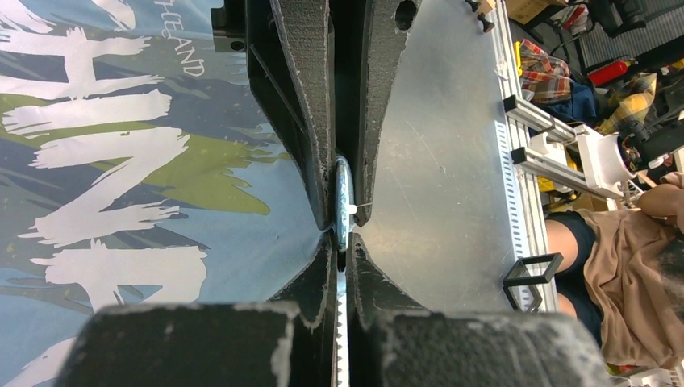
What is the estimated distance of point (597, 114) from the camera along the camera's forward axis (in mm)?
1192

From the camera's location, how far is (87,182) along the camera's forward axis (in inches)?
10.60

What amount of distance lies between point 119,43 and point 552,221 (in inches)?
33.98

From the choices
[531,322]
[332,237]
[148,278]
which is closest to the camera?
[531,322]

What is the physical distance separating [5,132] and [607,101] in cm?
151.7

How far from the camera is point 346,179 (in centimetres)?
12.7

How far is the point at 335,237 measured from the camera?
12.9 cm

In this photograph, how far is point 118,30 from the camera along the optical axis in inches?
12.21

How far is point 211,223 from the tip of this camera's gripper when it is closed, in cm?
20.4

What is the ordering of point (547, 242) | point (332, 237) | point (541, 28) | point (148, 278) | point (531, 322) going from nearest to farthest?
point (531, 322) → point (332, 237) → point (148, 278) → point (547, 242) → point (541, 28)

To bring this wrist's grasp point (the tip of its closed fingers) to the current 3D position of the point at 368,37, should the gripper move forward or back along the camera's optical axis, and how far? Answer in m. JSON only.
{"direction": "back", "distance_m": 0.035}

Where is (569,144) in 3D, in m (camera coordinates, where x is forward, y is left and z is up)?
(0.812, -0.522, 0.118)

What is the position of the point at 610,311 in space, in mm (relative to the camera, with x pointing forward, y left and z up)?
(771, -587, -261)

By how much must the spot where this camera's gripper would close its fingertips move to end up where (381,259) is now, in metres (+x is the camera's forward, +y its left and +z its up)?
(0.269, -0.043, -0.059)

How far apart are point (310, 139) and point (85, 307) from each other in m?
0.238

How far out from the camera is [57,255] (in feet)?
0.814

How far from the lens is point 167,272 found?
0.285 metres

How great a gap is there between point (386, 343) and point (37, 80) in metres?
0.353

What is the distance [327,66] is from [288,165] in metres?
0.265

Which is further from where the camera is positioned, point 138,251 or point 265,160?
point 265,160

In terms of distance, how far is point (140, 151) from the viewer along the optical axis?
0.296m

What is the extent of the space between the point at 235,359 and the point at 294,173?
1.148 ft

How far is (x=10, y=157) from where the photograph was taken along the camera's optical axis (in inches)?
9.74

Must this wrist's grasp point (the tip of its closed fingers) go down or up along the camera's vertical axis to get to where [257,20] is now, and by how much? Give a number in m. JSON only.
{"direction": "up", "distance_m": 0.085}

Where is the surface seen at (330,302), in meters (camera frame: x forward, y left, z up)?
(0.078, 0.004, -0.024)

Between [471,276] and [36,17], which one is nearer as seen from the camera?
[36,17]

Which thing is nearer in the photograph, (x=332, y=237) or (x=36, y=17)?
(x=332, y=237)
